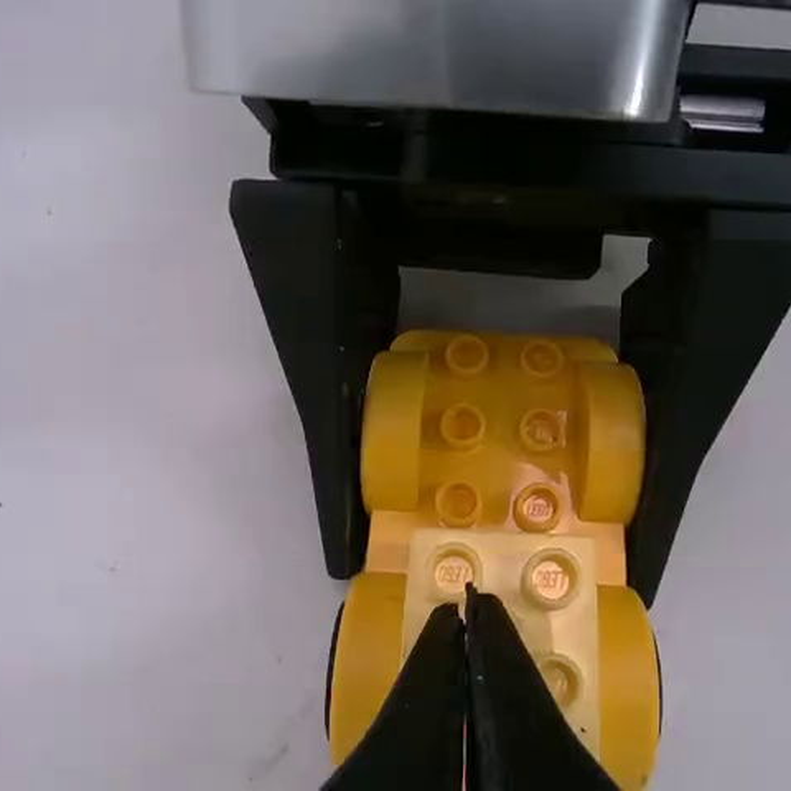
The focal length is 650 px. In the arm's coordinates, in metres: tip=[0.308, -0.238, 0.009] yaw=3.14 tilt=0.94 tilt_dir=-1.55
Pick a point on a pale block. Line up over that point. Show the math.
Pale block: at (505, 575)
Spot straight below the gripper: (476, 666)
Offset right in the image ~ 0.007 m
Offset up in the image ~ 0.012 m
Image right, in the arm's axes = (cos(yaw), sin(yaw)) = (cos(3.14), sin(3.14)) = (-1.000, 0.002)
Image up, in the arm's axes = (-sin(yaw), cos(yaw)) = (-0.002, -1.000)
Move = offset right * image right + offset up * image up = 0.007 * (-1.000, 0.002) + 0.012 * (-0.002, -1.000) = (-0.007, -0.012) m
Target = tip + move = (0.308, -0.238) + (-0.007, -0.012) = (0.301, -0.250) m
Distance to move = sqrt((-0.007)**2 + (-0.012)**2) = 0.014 m
Already lined up (within 0.02 m)? 0.014 < 0.02, so yes
